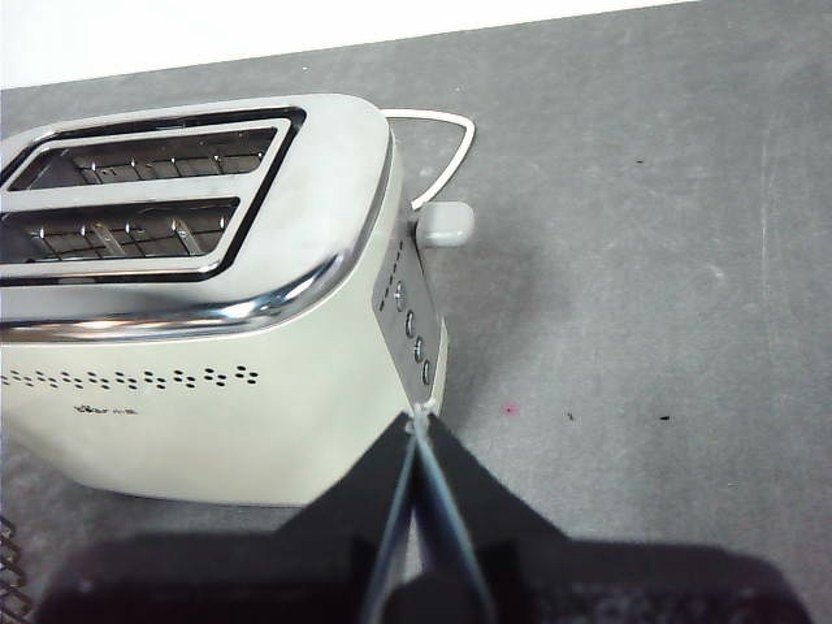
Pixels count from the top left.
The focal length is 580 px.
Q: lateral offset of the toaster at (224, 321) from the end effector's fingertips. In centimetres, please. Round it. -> 7 cm left
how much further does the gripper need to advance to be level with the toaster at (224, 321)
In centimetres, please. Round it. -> roughly 8 cm
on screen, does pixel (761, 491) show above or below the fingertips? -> below
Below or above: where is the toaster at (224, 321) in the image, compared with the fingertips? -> above
